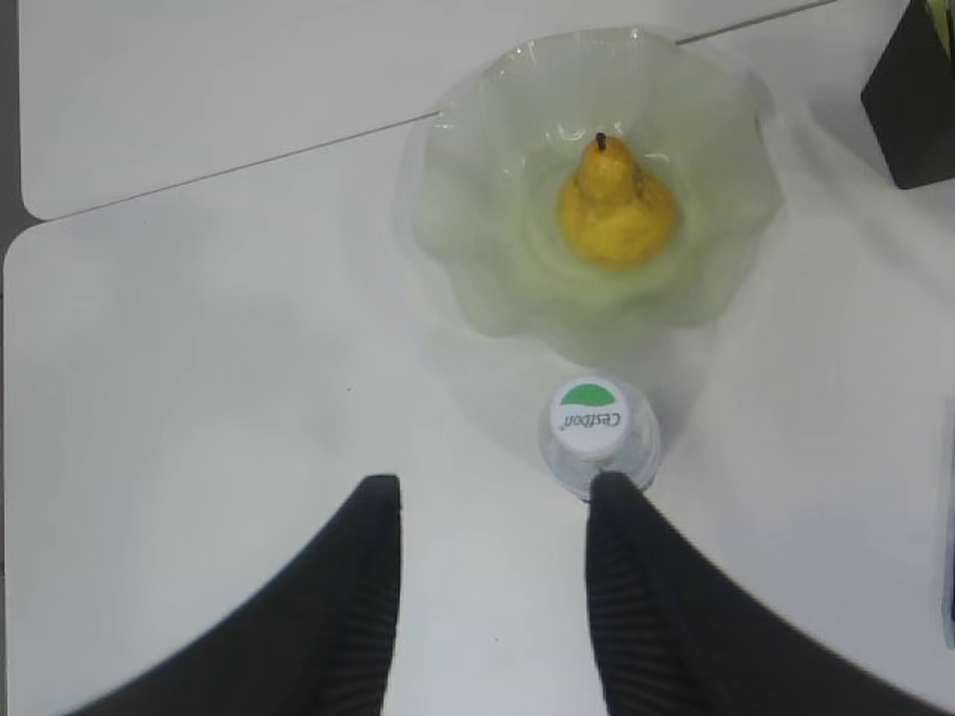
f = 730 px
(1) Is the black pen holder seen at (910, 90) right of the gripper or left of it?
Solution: In this image, the black pen holder seen at (910, 90) sits on the gripper's right.
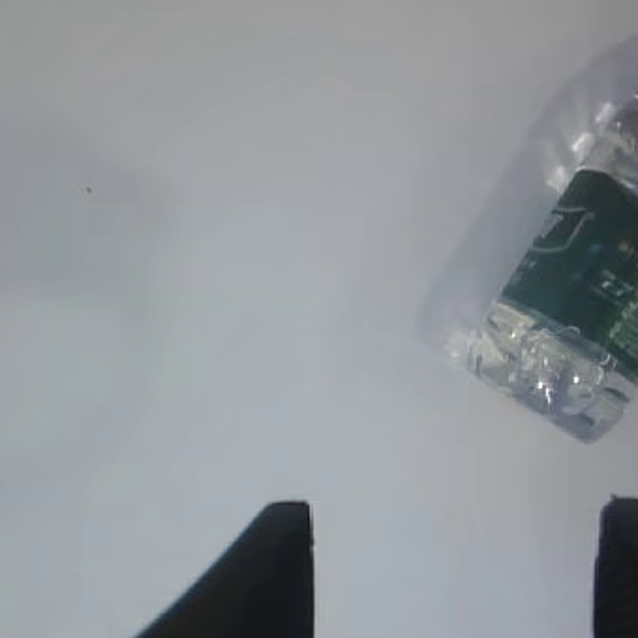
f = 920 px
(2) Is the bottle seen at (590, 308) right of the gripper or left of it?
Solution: In this image, the bottle seen at (590, 308) sits on the gripper's right.
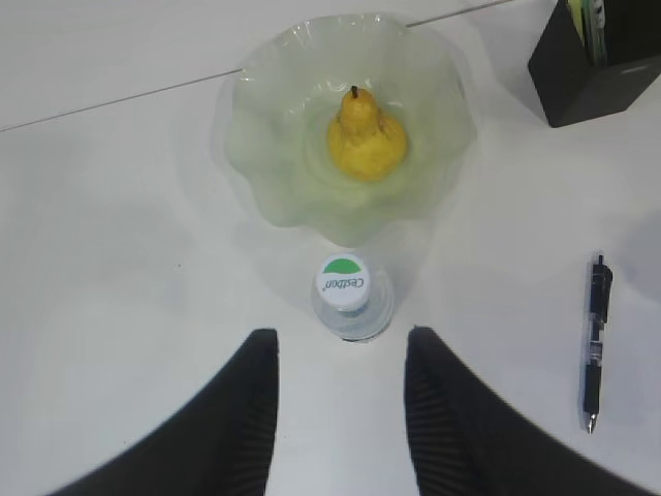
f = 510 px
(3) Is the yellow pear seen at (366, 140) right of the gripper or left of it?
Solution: In this image, the yellow pear seen at (366, 140) sits on the gripper's right.
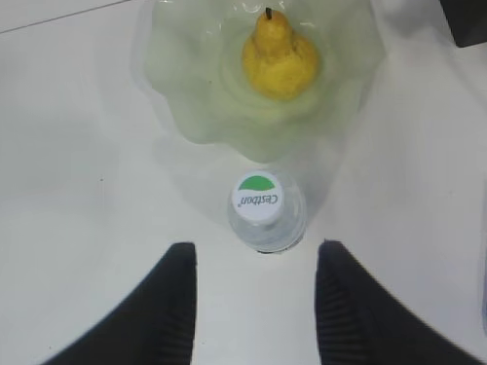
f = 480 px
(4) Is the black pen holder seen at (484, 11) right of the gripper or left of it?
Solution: In this image, the black pen holder seen at (484, 11) sits on the gripper's right.
